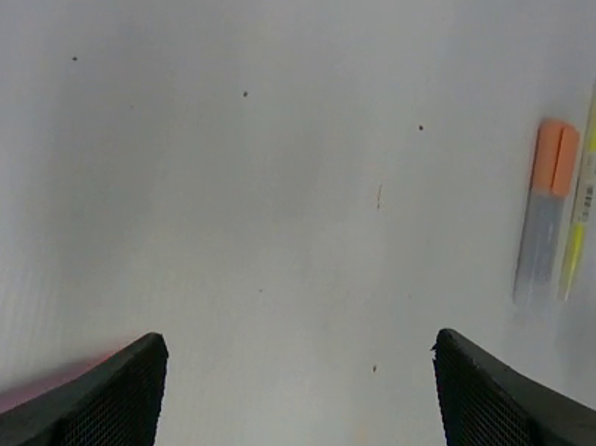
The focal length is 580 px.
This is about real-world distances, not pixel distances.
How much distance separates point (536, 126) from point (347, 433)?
221 mm

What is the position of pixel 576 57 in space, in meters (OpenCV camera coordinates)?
(0.178, -0.105, 0.372)

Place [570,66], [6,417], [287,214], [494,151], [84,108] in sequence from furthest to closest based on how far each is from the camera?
1. [570,66]
2. [494,151]
3. [287,214]
4. [84,108]
5. [6,417]

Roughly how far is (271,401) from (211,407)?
33 millimetres

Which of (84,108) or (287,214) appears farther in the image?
(287,214)

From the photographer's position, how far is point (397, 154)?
1.037 ft

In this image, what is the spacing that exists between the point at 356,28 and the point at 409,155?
0.07m

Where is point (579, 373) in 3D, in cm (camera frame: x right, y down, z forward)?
(20.5, 11.0, 40.7)

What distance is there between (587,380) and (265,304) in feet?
0.90

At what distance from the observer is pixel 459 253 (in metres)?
0.34

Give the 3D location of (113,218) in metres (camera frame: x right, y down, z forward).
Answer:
(-0.080, -0.002, 0.251)

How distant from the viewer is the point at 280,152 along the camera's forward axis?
0.28 m

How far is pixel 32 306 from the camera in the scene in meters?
0.24

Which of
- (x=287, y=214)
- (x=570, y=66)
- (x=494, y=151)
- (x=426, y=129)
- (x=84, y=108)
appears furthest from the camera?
(x=570, y=66)

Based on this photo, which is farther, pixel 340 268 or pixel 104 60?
pixel 340 268

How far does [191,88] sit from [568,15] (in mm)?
250

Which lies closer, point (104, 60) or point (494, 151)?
point (104, 60)

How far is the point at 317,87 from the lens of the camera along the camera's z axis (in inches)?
11.44

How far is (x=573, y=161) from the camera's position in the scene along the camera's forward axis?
14.06 inches

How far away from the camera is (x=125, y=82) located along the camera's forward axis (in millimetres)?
249

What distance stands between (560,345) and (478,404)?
1.074 ft

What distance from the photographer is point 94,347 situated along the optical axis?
251 mm

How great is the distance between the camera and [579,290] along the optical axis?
39.6 centimetres
